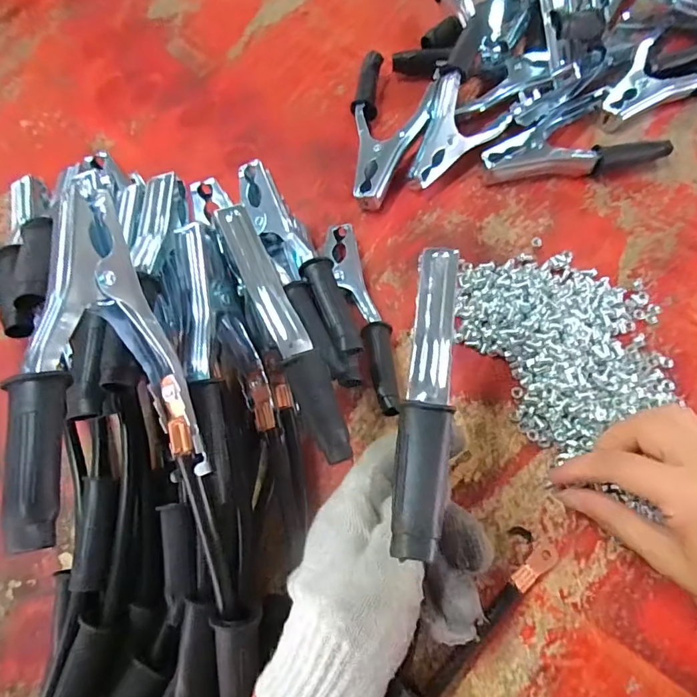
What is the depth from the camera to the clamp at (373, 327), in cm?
34.9
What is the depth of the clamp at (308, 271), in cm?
30.6
